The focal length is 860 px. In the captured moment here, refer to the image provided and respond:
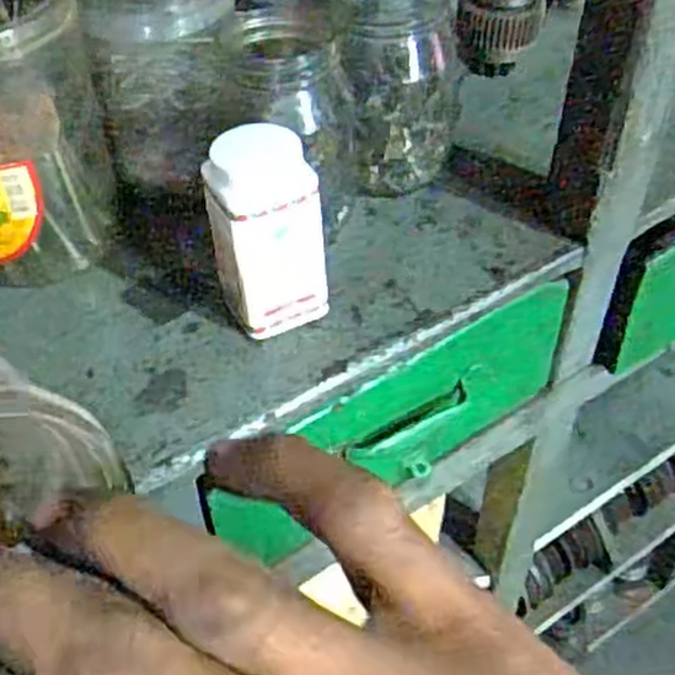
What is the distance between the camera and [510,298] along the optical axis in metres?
0.49

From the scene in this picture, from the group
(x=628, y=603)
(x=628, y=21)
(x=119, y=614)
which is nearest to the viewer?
(x=119, y=614)

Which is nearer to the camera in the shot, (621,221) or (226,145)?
(226,145)

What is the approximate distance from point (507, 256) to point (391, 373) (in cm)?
10.4

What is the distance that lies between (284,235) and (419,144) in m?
0.15

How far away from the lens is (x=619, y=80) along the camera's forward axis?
16.80 inches

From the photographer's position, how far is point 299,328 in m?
0.47

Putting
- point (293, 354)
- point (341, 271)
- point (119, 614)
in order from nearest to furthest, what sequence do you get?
point (119, 614), point (293, 354), point (341, 271)

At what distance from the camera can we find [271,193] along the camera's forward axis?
40.9 cm

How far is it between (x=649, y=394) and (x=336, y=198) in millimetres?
719

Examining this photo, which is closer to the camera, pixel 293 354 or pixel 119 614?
pixel 119 614

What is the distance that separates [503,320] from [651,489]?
32.58 inches

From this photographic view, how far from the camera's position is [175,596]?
0.16 meters

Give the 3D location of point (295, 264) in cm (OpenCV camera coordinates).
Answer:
(-2.2, -3.8, 44.2)

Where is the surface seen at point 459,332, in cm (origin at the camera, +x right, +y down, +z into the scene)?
(6.9, -0.4, 48.9)

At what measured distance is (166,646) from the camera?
152 mm

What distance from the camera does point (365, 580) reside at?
0.574 ft

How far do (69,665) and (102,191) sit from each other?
39.1cm

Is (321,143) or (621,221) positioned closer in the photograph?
(321,143)

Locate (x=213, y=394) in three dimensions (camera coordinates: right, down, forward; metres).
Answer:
(-0.064, 0.029, 0.445)

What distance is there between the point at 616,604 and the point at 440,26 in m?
1.24

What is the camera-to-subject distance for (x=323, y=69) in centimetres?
45.2

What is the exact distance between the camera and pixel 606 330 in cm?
60.4
